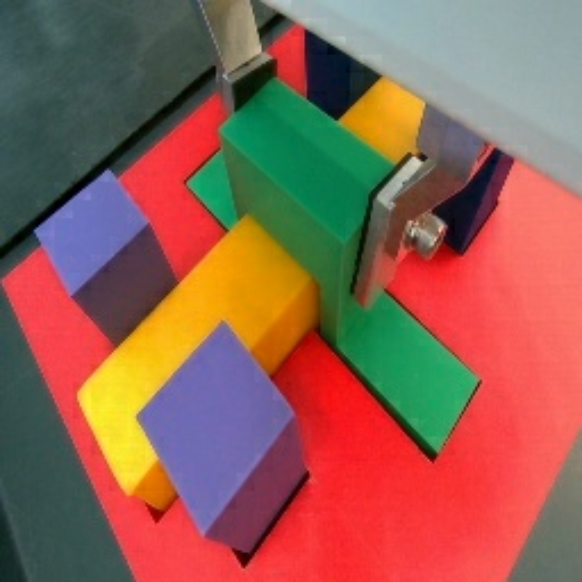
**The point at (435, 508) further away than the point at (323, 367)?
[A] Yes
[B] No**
B

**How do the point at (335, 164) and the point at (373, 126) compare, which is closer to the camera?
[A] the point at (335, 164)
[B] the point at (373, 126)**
A

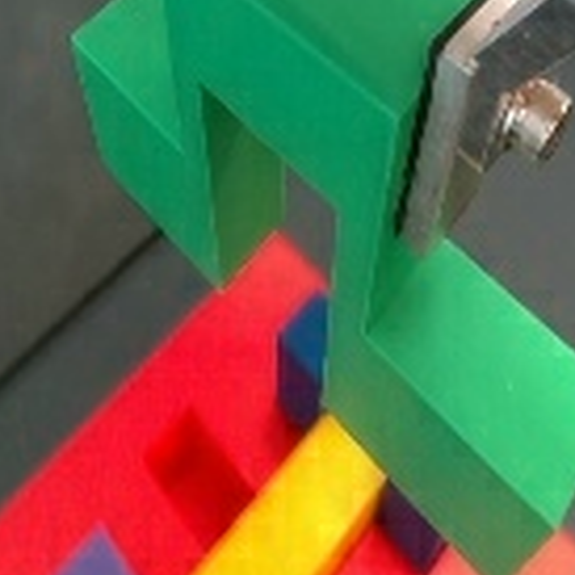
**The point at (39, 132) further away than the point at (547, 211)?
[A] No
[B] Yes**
A

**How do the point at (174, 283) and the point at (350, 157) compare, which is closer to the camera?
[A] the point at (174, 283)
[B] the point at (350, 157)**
B

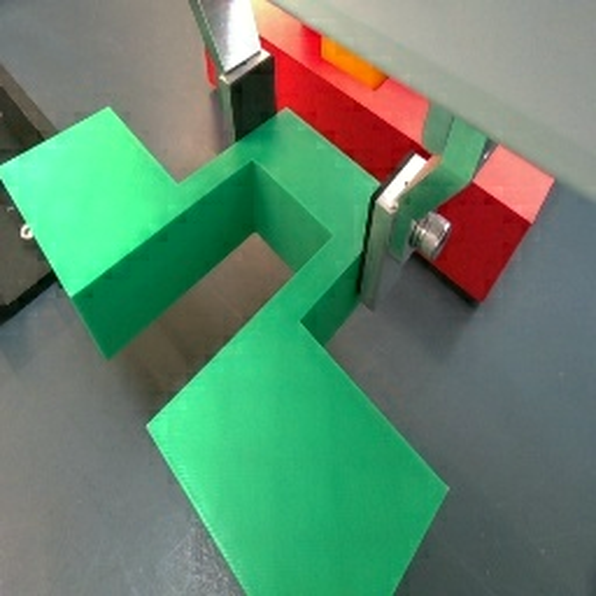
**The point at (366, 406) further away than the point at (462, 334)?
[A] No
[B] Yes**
A

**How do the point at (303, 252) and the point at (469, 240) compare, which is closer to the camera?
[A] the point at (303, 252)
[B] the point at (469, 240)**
A

